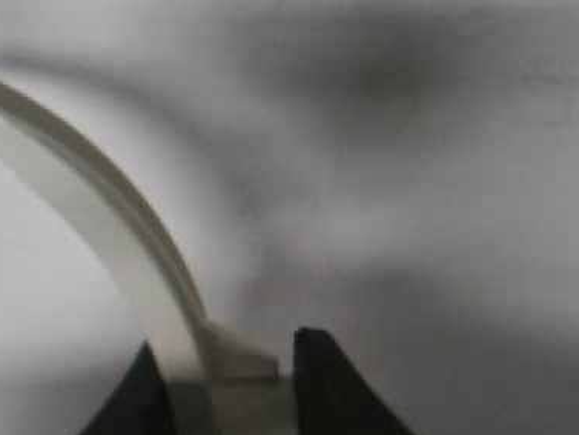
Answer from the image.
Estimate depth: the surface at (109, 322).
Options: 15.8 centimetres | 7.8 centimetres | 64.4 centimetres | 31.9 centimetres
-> 15.8 centimetres
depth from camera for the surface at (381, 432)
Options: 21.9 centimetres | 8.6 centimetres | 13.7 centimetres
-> 8.6 centimetres
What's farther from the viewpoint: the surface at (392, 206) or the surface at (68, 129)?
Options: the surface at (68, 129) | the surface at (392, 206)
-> the surface at (392, 206)
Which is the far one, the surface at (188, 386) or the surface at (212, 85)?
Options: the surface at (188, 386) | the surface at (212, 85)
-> the surface at (212, 85)
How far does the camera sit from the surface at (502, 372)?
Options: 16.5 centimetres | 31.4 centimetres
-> 16.5 centimetres
